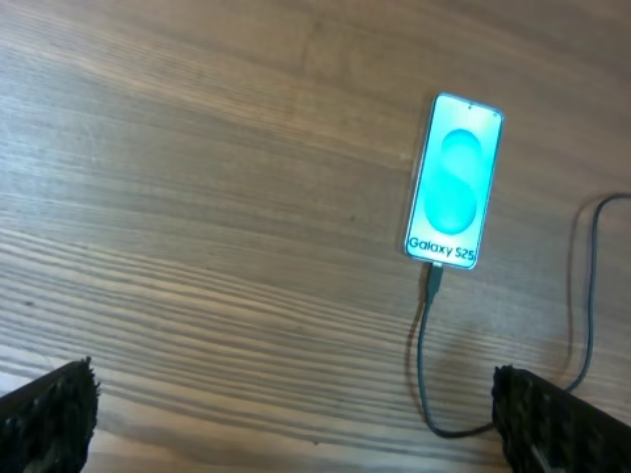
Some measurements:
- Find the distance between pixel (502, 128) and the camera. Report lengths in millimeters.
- 402 millimeters, roughly.
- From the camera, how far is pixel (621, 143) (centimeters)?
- Roughly 43.7 centimeters from the viewpoint.
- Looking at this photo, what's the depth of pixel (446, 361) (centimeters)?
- Depth: 38.8 centimeters.
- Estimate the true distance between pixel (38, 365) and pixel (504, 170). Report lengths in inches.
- About 16.6 inches, straight-line.
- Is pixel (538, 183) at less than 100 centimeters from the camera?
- Yep
